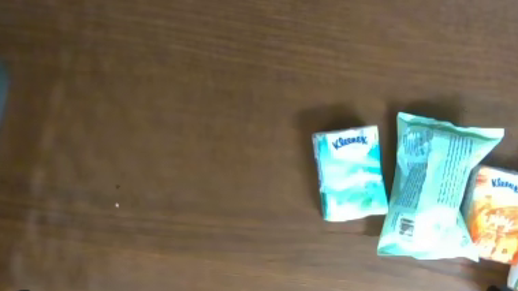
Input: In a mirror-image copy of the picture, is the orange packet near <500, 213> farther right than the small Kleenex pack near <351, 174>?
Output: No.
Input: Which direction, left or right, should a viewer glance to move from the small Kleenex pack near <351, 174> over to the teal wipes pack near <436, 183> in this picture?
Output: Right.
